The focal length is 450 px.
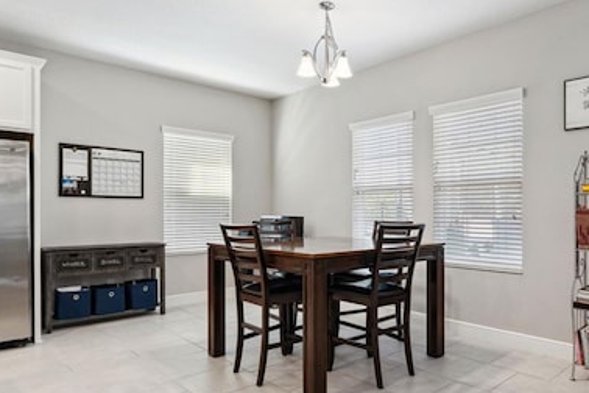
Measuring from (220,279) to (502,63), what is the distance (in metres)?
2.89

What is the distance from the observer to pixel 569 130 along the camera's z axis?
3155 mm

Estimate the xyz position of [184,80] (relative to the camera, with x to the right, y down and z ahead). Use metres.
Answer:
(-1.27, -1.37, 5.71)

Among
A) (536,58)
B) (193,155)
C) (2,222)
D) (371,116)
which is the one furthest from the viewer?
(193,155)

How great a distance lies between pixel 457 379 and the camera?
285 cm

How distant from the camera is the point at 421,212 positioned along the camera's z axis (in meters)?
4.31

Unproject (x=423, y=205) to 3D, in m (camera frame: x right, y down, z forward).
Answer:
(1.27, 0.09, 4.29)

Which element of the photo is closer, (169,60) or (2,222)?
(2,222)

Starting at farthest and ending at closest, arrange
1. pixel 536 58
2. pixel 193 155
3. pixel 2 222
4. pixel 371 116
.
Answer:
pixel 193 155, pixel 371 116, pixel 2 222, pixel 536 58

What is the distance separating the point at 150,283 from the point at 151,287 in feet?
0.17

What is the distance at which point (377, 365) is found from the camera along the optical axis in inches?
108

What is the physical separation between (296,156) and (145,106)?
1853 millimetres

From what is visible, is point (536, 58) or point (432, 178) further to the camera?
point (432, 178)

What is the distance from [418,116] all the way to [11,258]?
3.77 metres

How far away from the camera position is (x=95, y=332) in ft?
14.5

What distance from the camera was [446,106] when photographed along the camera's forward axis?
13.2ft

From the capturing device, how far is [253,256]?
9.63 ft

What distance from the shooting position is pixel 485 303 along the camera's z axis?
12.0 ft

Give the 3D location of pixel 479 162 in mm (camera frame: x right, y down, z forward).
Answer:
(1627, -293, 3801)

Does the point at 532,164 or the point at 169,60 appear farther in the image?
the point at 169,60

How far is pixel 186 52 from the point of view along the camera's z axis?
472cm

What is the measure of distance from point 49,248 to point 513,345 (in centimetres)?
421

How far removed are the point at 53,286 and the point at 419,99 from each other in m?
3.89
